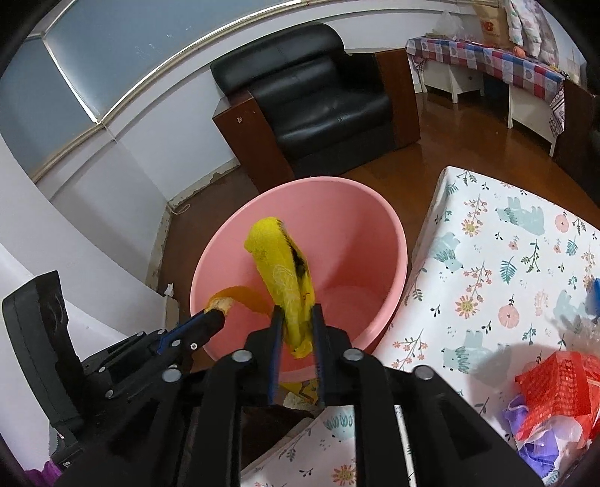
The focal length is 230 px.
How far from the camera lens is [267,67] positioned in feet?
3.218

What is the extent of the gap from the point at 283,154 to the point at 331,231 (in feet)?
2.375

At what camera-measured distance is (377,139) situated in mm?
950

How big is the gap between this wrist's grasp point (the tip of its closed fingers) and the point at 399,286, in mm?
73

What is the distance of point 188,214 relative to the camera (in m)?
1.495

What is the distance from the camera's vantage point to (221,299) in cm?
17.1

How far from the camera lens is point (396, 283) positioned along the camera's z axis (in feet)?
0.493

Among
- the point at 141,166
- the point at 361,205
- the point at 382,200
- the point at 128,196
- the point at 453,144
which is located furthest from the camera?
the point at 141,166

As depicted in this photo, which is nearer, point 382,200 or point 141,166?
point 382,200

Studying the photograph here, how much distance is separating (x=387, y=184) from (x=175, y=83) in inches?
55.30

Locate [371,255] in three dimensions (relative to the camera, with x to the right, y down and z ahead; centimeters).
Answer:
(8.9, 0.1, 27.2)

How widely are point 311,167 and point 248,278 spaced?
810 mm

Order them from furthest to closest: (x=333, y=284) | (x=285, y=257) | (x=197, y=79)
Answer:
(x=197, y=79) > (x=333, y=284) > (x=285, y=257)

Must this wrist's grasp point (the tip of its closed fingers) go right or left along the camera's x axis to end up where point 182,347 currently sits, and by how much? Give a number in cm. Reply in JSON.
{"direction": "left", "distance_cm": 7.6}

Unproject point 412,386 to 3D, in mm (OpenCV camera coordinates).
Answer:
(38, 44, 61)

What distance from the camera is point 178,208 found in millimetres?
1636

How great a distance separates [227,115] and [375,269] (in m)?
0.793

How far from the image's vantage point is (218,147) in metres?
1.466

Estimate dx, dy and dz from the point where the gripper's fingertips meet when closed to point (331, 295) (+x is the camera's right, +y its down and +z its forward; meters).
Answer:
(0.059, 0.038, 0.282)

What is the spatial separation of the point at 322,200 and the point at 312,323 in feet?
0.645

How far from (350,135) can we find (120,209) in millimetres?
1348

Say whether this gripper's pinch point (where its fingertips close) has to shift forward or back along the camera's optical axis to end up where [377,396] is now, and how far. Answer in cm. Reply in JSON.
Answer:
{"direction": "back", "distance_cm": 7.3}

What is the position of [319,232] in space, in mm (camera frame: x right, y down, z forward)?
(29, -30, 316)

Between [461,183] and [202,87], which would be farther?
[202,87]

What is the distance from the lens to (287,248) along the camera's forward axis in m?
0.133

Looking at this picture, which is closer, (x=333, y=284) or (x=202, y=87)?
(x=333, y=284)

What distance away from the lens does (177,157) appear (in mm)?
1416
